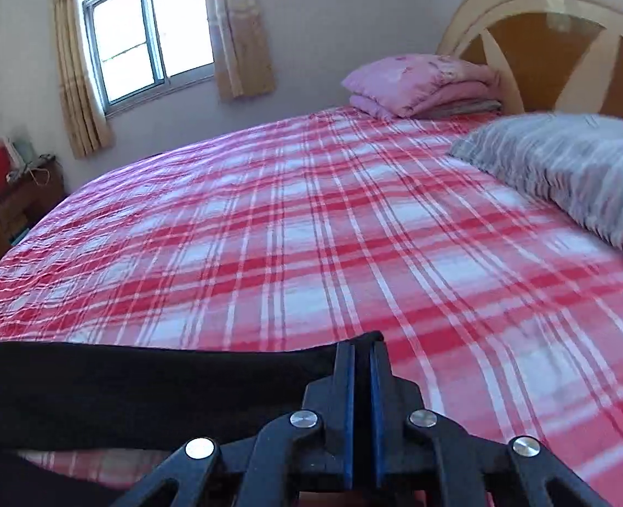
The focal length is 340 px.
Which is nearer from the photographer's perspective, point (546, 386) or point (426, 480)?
point (426, 480)

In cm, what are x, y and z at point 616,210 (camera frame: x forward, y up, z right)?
(26.9, 5.4, 35.0)

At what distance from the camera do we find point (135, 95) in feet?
6.593

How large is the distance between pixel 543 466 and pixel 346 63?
231.6 centimetres

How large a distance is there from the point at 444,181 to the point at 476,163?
0.106m

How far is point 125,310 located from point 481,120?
975 millimetres

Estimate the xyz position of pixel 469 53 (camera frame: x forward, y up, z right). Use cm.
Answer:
(105.5, 80.5, 59.8)

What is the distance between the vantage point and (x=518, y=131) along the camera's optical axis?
486 mm

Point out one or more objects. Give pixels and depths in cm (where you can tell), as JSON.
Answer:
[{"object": "pants", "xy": [106, 389]}, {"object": "plaid sheet", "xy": [354, 236], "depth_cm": 44.9}]

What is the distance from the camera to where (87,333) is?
38.8cm

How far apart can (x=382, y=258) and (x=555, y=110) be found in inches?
29.97

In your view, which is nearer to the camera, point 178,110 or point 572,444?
point 572,444

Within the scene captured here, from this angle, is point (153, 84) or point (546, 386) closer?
point (546, 386)

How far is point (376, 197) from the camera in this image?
1.742ft

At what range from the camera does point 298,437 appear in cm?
6.9

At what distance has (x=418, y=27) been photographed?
5.954 feet

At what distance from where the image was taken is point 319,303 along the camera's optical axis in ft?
1.118

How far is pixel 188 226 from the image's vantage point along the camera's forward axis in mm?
601
